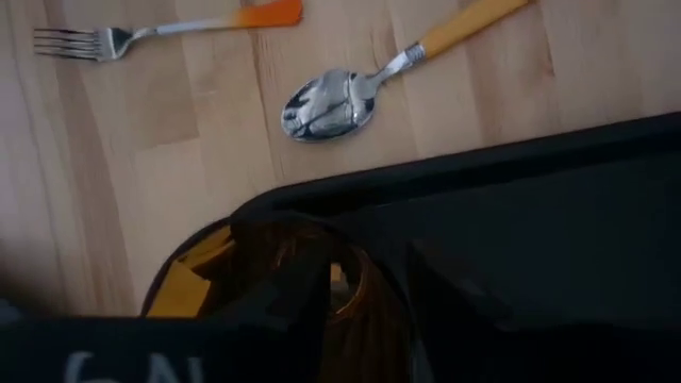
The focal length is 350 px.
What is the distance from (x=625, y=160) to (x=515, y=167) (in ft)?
0.208

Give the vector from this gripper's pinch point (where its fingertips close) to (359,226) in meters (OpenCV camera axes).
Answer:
(0.000, 0.000, 0.101)

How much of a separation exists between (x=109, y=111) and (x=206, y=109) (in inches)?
2.70

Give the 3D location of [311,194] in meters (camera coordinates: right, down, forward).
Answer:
(-0.018, -0.001, 0.199)

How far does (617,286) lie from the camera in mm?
200

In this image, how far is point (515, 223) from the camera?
0.199 m

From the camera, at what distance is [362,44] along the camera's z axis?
219 mm

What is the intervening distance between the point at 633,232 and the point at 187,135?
0.914 ft

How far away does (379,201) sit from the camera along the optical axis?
8.23 inches

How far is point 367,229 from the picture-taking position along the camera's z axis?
21.0 cm

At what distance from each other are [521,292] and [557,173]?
72 millimetres

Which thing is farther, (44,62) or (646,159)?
(44,62)

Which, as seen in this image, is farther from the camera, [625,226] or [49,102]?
[49,102]

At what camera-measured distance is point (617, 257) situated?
19.9 centimetres

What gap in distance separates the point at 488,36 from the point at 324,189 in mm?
142

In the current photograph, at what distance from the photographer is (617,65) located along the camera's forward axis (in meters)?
0.209

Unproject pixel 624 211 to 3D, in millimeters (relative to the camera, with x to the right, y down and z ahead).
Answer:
(161, 9, 195)

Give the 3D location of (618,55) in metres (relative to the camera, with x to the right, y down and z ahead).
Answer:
(0.169, -0.086, 0.209)

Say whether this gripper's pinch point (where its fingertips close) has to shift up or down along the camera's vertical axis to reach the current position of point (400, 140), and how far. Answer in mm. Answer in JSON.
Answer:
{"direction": "up", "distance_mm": 53}

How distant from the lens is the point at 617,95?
0.686ft

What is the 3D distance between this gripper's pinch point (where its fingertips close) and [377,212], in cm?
10.1

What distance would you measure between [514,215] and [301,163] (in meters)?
0.132

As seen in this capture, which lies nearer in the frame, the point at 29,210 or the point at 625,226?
the point at 625,226

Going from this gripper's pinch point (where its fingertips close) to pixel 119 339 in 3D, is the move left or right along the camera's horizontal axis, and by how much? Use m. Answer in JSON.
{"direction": "left", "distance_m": 0.033}

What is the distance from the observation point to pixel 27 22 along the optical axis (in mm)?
234
